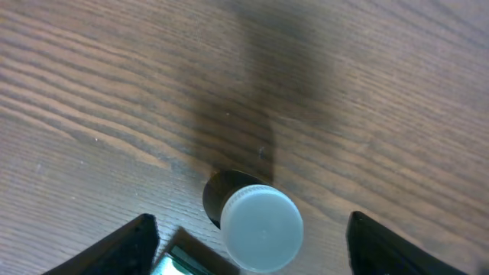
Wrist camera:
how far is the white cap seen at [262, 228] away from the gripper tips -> ~11 millimetres
